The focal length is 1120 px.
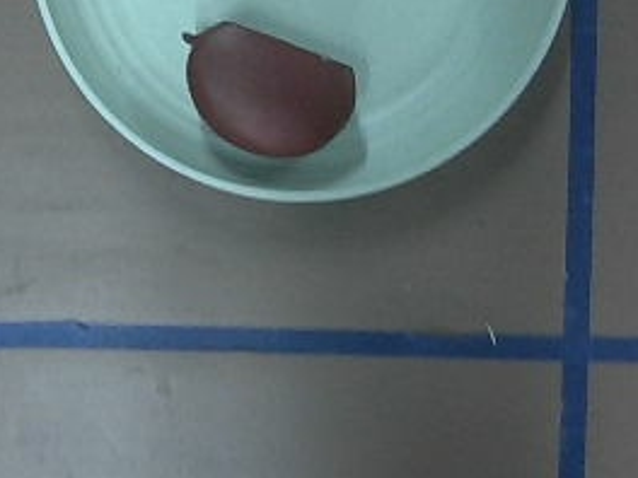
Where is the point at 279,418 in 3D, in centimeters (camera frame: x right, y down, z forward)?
(-1.6, 7.0, 44.7)

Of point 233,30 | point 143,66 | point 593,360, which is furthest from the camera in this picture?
point 593,360

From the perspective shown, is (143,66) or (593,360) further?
(593,360)

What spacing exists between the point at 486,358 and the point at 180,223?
0.430 feet

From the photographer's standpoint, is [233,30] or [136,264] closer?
[233,30]

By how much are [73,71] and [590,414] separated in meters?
0.240

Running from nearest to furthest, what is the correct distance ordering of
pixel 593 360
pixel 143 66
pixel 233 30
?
pixel 233 30 < pixel 143 66 < pixel 593 360

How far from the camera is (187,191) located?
1.428 ft

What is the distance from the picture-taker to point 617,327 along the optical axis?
0.452 m

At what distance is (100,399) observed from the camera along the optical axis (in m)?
0.442

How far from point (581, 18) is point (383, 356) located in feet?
0.501

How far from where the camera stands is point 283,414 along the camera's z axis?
0.447m

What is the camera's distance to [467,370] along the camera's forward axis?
45.0cm

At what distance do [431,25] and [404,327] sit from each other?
11.8cm

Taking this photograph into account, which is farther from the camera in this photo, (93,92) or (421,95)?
(421,95)

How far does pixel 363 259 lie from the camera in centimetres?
44.3

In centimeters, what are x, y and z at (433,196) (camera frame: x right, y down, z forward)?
(4.4, -1.7, 44.2)

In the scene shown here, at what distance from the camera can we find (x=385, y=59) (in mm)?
432

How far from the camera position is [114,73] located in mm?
416

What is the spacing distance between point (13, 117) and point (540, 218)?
21.0cm

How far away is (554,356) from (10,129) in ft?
0.755

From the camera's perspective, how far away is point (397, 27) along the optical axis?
0.431m

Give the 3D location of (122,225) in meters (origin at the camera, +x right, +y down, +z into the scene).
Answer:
(-0.077, -0.005, 0.435)
